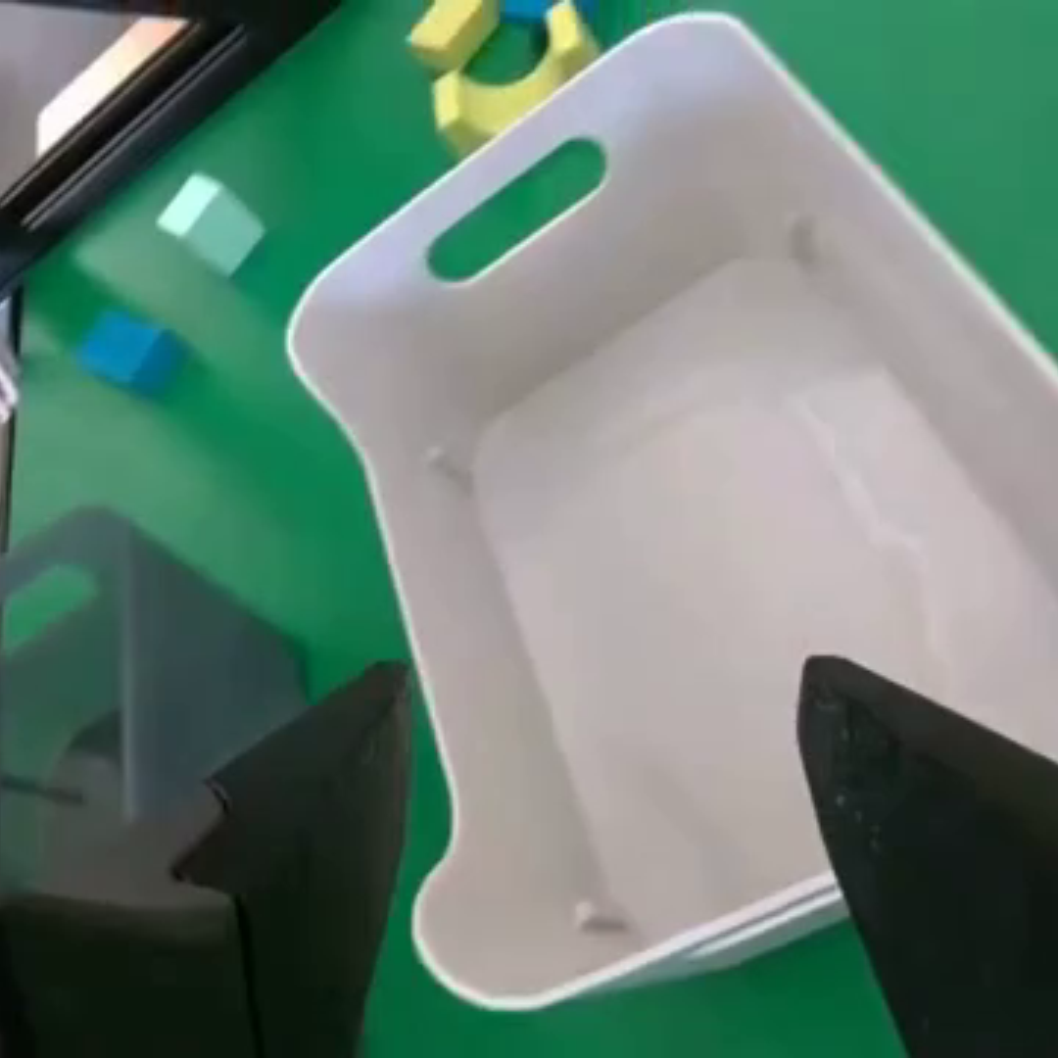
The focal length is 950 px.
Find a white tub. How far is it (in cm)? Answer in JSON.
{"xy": [742, 501], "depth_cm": 25.0}
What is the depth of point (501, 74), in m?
0.38
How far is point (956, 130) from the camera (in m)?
0.26
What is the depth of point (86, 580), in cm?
32.4
